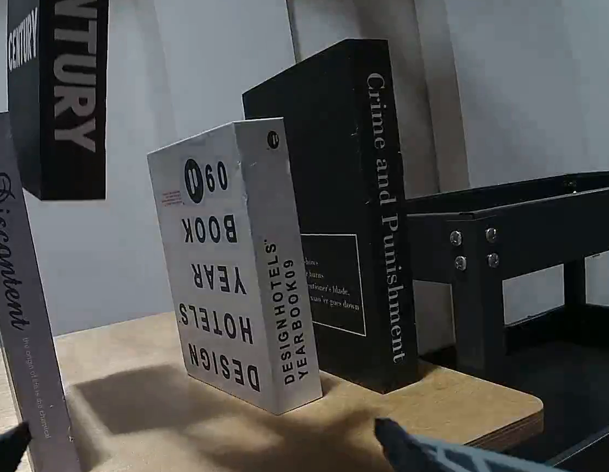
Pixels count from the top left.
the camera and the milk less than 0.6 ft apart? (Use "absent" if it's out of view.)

absent

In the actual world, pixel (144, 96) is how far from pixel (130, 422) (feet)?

~5 ft.

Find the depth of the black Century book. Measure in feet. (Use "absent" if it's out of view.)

~1 ft.

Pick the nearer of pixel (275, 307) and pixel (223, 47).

Pixel (275, 307).

